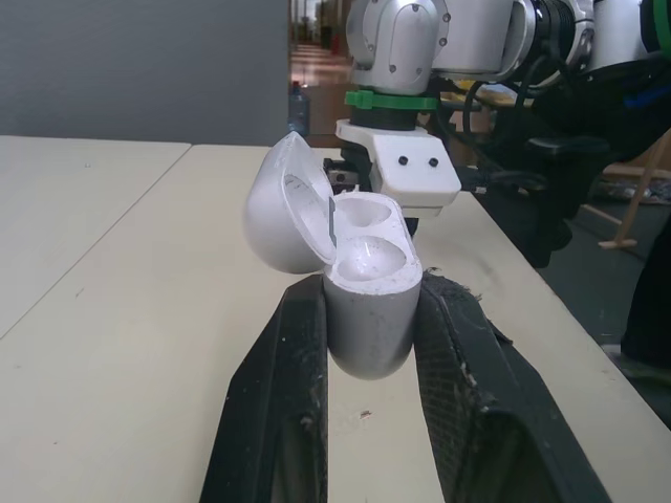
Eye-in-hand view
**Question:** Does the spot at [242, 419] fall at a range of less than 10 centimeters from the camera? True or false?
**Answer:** true

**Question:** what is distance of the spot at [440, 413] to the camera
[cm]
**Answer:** 7.1 centimeters

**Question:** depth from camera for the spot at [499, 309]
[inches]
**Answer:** 12.3 inches

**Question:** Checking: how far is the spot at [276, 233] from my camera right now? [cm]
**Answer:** 8.5 centimeters

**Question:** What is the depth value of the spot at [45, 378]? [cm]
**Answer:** 23.2 centimeters

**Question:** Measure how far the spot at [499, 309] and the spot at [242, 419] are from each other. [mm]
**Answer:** 289 millimeters

